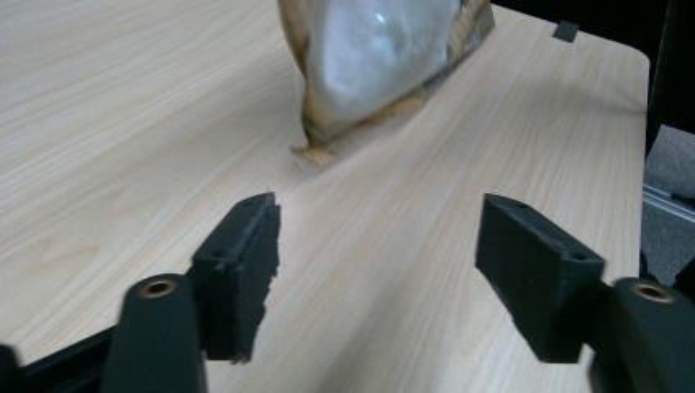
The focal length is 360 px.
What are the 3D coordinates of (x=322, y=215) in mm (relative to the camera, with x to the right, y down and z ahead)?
(-13, 11, 194)

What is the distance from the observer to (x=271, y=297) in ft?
0.529

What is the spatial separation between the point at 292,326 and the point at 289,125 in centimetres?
13.6

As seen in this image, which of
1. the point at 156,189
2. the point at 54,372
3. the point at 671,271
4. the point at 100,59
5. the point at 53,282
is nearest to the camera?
the point at 54,372

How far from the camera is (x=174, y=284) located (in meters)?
0.067

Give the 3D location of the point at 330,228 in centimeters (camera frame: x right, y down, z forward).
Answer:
(-0.8, 1.7, 18.8)

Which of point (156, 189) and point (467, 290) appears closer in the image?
point (467, 290)

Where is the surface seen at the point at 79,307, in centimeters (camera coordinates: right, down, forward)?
(-11.4, 4.8, 15.1)

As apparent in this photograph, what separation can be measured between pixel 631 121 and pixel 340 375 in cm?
30.0

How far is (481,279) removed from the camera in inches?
6.96

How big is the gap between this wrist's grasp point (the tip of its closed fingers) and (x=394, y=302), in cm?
6.9

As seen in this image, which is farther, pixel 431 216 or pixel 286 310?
pixel 431 216

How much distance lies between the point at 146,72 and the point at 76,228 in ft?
0.462

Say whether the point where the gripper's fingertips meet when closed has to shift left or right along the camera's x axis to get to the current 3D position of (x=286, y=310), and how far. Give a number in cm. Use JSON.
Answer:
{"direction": "left", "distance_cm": 3.7}

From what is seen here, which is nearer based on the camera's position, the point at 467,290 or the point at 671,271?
the point at 467,290

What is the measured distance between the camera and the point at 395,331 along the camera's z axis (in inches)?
6.16

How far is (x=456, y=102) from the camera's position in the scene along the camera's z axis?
275mm

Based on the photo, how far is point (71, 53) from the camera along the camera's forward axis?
271 mm

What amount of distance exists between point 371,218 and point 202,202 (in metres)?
0.092

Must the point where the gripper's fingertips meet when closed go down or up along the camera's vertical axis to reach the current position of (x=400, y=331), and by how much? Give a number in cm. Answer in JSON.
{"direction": "down", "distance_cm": 5.3}

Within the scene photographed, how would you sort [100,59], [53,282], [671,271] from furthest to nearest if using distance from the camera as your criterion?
[671,271]
[100,59]
[53,282]

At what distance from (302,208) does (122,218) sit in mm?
92

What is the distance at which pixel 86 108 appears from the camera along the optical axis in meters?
0.232

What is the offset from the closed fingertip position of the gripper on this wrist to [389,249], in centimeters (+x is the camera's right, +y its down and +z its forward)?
(1.2, 2.1, 7.1)

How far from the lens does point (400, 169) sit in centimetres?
22.2

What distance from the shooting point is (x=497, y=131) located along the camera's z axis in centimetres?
25.6

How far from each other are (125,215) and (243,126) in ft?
0.293
